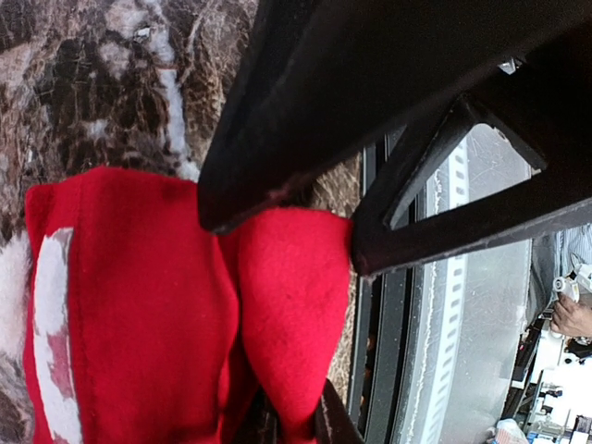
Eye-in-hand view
quick q: the surface at [191, 98] under 200 millimetres from the cam?

yes

Under 290 millimetres from the camera, the surface at [415, 202]?

yes

Can you tell how far the surface at [184, 284] is from the camera?

66 millimetres

Is the surface at [420, 256] at a shallower depth than the surface at [561, 265]?

yes

How far into the scene is the surface at [511, 246], counting from the camera?

321 millimetres

Quick check: how far is the surface at [420, 256] from the surface at [191, 98]?

74 millimetres

